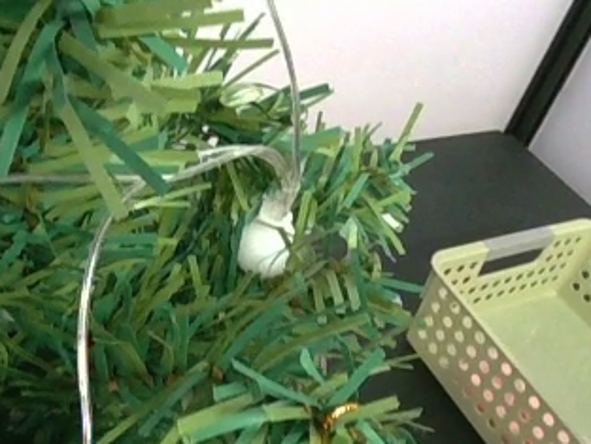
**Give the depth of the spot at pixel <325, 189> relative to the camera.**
18.1 cm.

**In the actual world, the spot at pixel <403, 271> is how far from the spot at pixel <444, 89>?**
27.6 cm.

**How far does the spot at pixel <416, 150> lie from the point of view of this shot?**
86.3 cm.

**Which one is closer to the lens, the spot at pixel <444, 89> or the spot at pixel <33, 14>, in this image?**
The spot at pixel <33, 14>.

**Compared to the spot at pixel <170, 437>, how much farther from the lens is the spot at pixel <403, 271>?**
55.3 cm.

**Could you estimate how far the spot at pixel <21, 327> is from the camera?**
13.7 cm.

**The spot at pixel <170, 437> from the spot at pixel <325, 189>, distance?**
8.1 cm.

